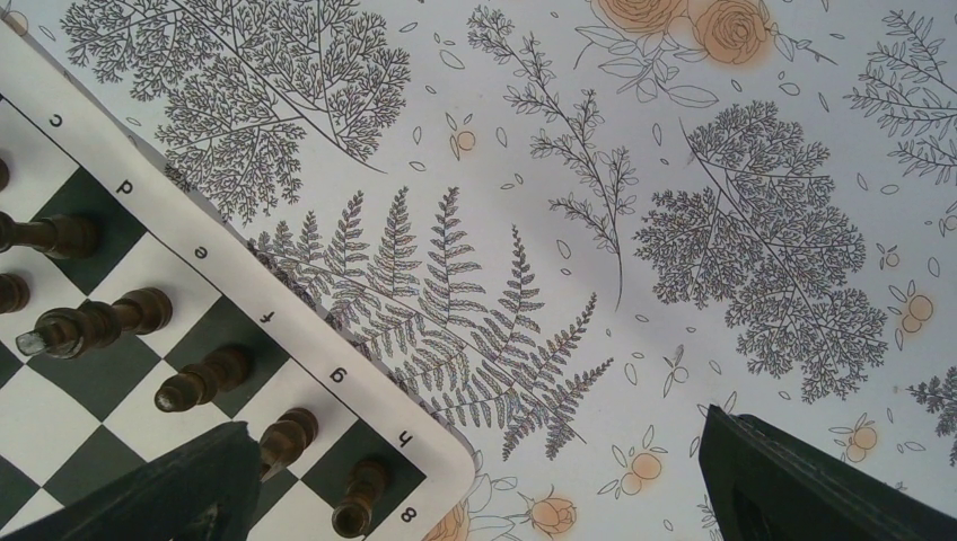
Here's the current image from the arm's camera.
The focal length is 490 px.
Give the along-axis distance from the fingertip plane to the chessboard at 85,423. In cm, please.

7.5 cm

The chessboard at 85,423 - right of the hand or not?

no

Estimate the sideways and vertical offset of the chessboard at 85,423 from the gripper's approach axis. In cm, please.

left: 16.6 cm; down: 6.7 cm

